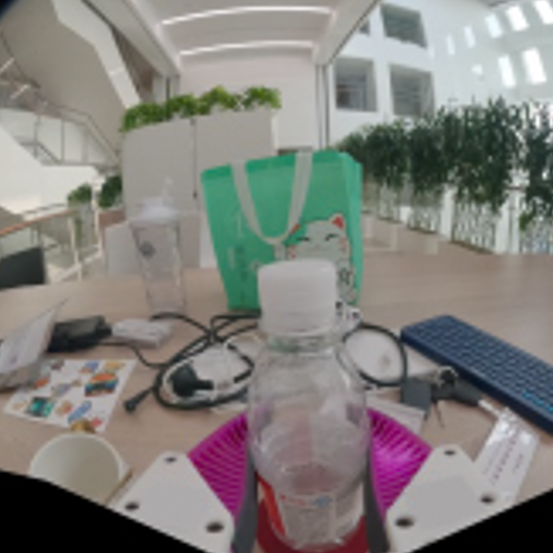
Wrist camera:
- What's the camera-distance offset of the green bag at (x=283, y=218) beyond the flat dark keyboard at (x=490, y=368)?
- Around 0.196 metres, I think.
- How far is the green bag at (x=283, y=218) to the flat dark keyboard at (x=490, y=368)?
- They're about 0.350 metres apart.
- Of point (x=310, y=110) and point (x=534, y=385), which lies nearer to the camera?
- That's point (x=534, y=385).
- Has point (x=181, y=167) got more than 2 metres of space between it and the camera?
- yes
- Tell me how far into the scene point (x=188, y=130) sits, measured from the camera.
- Roughly 2.470 metres from the viewpoint.
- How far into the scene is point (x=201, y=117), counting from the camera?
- It's roughly 2.443 metres from the lens.
